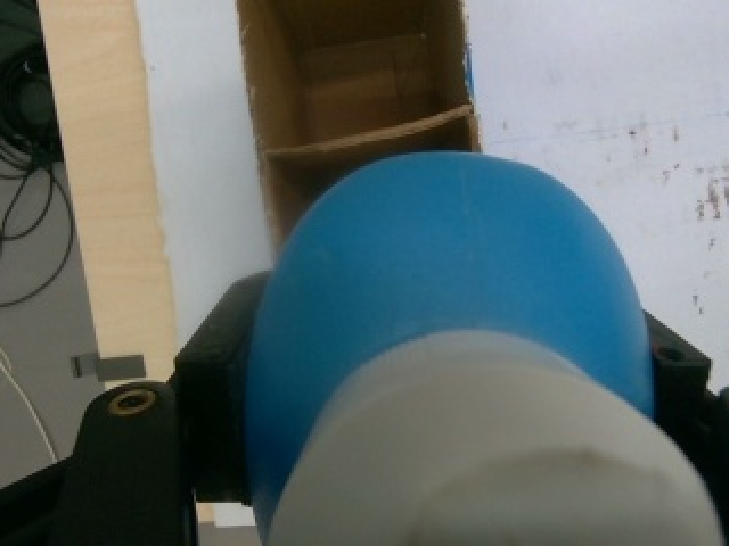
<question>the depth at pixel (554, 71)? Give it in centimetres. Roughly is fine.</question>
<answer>It's roughly 37 centimetres from the lens.</answer>
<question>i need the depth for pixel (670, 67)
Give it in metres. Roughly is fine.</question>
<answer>Roughly 0.36 metres from the viewpoint.</answer>
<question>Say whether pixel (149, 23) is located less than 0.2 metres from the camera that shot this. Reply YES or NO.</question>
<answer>NO</answer>
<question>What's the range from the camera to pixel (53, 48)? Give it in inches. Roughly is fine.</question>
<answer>Depth: 17 inches.</answer>
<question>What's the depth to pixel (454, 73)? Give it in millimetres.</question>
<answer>Its depth is about 252 millimetres.</answer>
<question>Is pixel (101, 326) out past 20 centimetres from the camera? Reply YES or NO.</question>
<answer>YES</answer>
